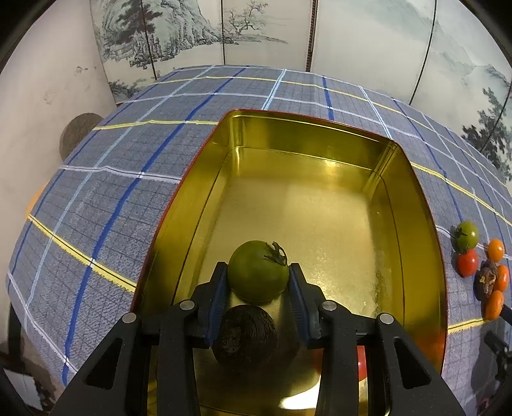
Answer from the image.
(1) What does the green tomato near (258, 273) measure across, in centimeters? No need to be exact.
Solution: 3 centimeters
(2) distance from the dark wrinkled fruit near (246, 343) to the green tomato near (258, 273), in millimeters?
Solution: 38 millimeters
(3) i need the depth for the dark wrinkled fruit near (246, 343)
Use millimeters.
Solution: 86 millimeters
